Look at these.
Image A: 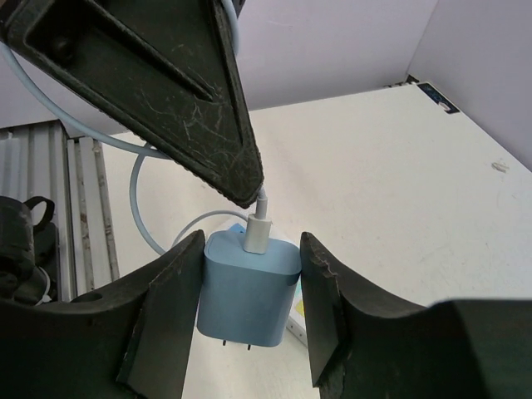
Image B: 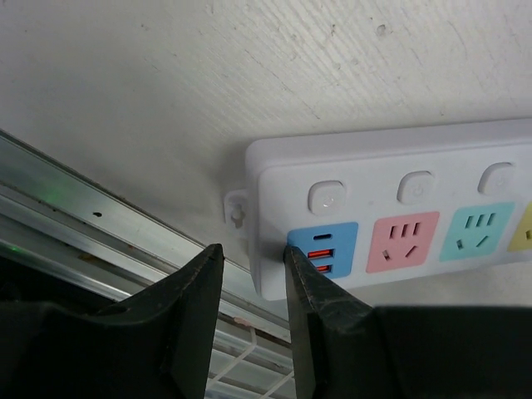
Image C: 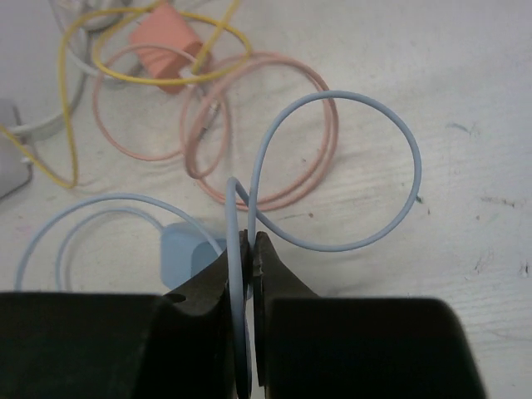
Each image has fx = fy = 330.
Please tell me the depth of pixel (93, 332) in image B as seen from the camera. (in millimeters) 51 mm
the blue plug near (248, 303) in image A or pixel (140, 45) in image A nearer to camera Pixel (140, 45) in image A
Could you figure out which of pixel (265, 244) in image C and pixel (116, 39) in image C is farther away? Pixel (116, 39) in image C
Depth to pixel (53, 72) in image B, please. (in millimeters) 122 mm
